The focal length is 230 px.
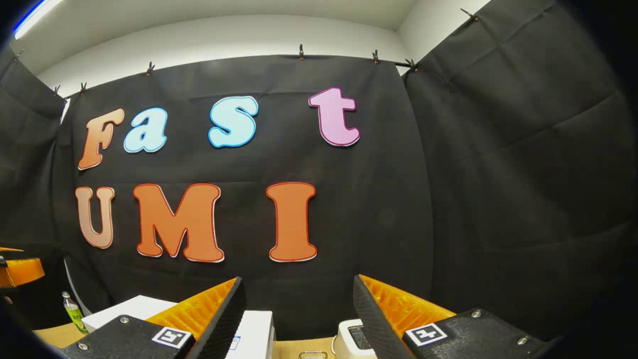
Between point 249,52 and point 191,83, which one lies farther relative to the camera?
point 249,52

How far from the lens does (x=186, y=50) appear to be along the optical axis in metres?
1.17

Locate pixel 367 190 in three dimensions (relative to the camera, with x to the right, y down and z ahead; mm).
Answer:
(177, 47, 810)

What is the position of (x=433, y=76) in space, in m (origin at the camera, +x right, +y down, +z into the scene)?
(0.561, -0.549, 0.883)

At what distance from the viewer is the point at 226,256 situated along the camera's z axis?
67.0cm

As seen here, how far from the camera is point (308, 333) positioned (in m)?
0.65

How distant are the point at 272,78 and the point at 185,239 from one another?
0.80 metres

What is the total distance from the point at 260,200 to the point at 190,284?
1.425 ft

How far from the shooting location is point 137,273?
587 mm

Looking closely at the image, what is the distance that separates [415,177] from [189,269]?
0.94 metres

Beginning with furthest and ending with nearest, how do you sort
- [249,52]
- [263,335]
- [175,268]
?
[249,52] > [175,268] > [263,335]

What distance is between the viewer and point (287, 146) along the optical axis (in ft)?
2.60

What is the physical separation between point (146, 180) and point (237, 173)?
37.2 cm

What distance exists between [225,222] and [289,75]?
71.6 cm

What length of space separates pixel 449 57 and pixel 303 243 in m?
1.07

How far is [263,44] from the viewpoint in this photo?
1326 mm

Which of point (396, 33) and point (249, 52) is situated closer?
point (249, 52)

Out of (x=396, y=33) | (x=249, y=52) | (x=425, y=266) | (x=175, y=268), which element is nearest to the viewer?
(x=175, y=268)

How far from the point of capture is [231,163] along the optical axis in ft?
2.44

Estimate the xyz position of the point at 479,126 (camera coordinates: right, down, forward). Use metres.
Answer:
(0.608, -0.219, 0.678)

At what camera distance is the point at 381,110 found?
91.3 cm

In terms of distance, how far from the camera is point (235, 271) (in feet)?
2.18

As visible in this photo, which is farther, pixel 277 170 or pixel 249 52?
pixel 249 52
